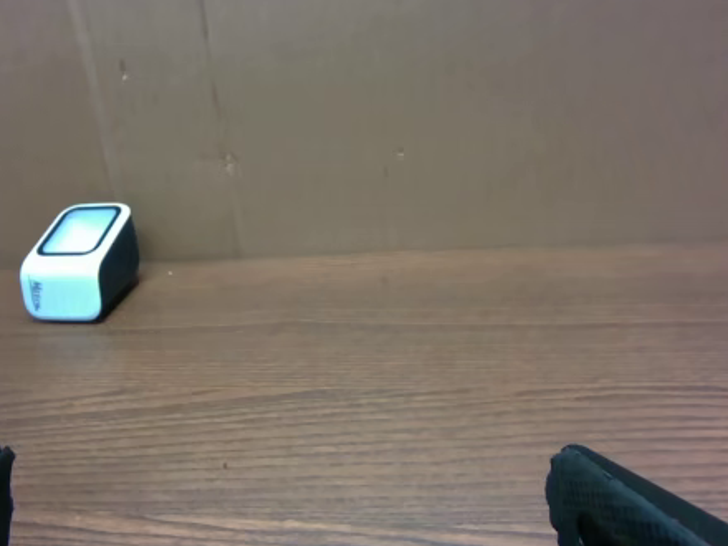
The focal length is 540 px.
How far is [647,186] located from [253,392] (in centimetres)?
47.3

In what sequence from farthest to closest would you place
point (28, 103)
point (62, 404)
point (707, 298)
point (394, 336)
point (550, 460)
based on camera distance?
point (28, 103)
point (707, 298)
point (394, 336)
point (62, 404)
point (550, 460)

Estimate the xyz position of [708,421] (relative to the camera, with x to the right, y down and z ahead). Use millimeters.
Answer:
(219, 95, 374)

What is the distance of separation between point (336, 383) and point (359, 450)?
0.075 meters

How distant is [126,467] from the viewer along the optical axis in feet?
1.112

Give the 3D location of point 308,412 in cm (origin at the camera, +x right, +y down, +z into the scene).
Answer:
(-4.1, 10.1, 38.6)

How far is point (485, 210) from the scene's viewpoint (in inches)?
24.58

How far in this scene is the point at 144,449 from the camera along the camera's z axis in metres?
0.353

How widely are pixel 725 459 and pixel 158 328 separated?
44.3cm

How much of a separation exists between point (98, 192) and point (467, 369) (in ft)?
1.546

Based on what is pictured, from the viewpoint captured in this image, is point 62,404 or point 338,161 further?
point 338,161

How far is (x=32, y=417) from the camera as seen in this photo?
38.3 cm

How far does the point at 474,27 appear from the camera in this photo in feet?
1.791

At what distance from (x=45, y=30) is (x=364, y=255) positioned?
43.1 cm

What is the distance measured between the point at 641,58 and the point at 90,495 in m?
0.612

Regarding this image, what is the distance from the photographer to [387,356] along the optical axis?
1.475ft

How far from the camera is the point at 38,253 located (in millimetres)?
508

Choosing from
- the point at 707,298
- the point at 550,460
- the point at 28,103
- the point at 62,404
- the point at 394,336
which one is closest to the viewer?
the point at 550,460

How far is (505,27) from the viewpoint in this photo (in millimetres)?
546

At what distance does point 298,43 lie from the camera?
1.799 ft

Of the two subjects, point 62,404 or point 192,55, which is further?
point 192,55

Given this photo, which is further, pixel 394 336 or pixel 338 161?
pixel 338 161

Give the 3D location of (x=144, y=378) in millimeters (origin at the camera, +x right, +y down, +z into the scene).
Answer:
(-183, 88, 427)
